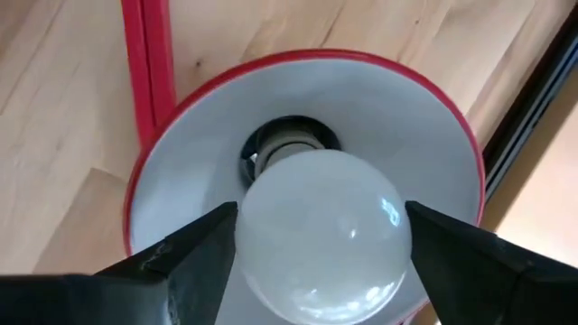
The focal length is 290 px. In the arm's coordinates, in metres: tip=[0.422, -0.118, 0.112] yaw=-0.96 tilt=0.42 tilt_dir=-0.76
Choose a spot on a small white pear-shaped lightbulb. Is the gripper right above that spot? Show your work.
Small white pear-shaped lightbulb: at (318, 229)
Going straight down, the gripper lands at: (322, 212)
Error right in the picture ≈ -0.012 m
Error up in the picture ≈ 0.004 m
Picture right, in the arm's axes = (cos(yaw), sin(yaw)) = (cos(-0.96), sin(-0.96)) = (0.574, -0.819)
Picture up, in the arm's axes = (-sin(yaw), cos(yaw)) = (0.819, 0.574)
Move = error right × picture right + error up × picture up = -0.012 × (0.574, -0.819) + 0.004 × (0.819, 0.574) = (-0.004, 0.012) m
Goal = tip + move = (0.422, -0.118) + (-0.004, 0.012) = (0.418, -0.106) m
Length of the move = √((-0.004)² + 0.012²) = 0.013 m
Lined up (within 0.02 m)? 0.013 < 0.02, so yes
